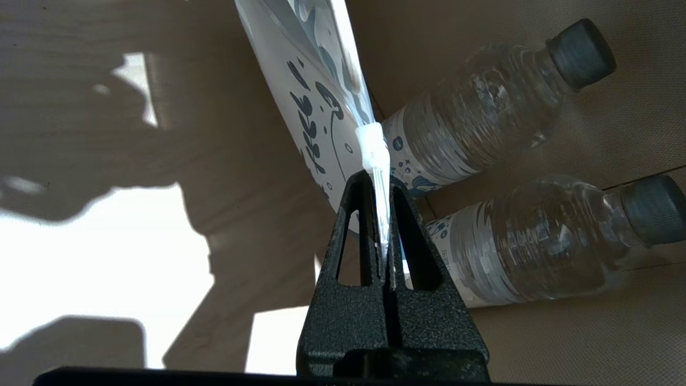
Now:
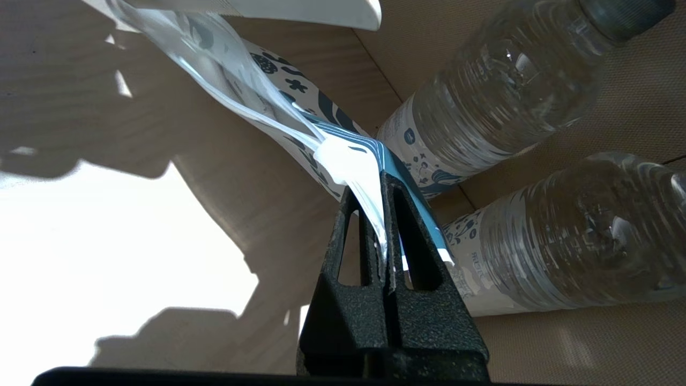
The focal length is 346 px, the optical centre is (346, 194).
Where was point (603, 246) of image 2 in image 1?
[553, 250]
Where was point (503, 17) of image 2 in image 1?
[489, 53]
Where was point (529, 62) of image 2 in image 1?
[507, 94]
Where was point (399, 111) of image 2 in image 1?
[389, 120]
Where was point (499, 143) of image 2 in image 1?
[477, 157]
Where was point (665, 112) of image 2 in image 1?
[601, 150]
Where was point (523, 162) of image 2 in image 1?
[486, 180]
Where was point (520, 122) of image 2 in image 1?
[495, 142]
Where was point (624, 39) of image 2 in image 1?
[579, 86]
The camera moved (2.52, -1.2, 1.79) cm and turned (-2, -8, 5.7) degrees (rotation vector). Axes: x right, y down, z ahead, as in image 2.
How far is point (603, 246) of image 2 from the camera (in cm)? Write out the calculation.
Match in image 1: (553, 250)
Lens distortion: small
Without the rotation = (553, 250) rotated by (2, 8, -5.7) degrees = (629, 217)
Parallax in y = 217 - 246 = -29 px
Pixels from centre = 217 - 194 = 23 px
Depth = (focal length * move down - pixels from centre * move ahead) / parallax = (346 * (-1.2) - 23 * 1.79) / (-29) = (-415.2 - 41.17) / (-29) = -456.37 / (-29) = 15.7 cm
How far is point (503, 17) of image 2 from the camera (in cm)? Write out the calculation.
Match in image 1: (489, 53)
Lens distortion: small
Without the rotation = (489, 53) rotated by (2, 8, -5.7) degrees = (535, 11)
Parallax in x = 535 - 503 = 32 px
Pixels from centre = 535 - 346 = 189 px
Depth = (focal length * move right - pixels from centre * move ahead) / parallax = (346 * 2.52 - 189 * 1.79) / 32 = (871.92 - 338.31) / 32 = 533.61 / 32 = 16.7 cm
